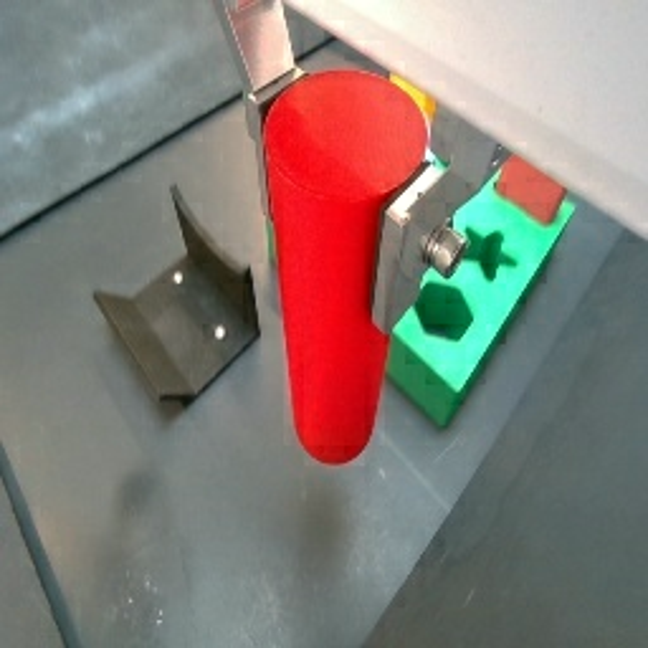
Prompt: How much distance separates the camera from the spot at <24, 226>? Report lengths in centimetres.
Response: Maybe 47.0 cm.

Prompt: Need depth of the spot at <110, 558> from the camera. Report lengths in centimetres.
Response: Around 29.8 cm.

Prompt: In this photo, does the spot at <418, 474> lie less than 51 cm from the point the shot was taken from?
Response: yes

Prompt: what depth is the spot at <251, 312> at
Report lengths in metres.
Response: The camera is 0.367 m from the spot at <251, 312>.

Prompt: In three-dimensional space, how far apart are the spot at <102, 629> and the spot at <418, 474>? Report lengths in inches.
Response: My estimate is 9.9 in.

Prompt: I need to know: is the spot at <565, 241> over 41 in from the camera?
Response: no

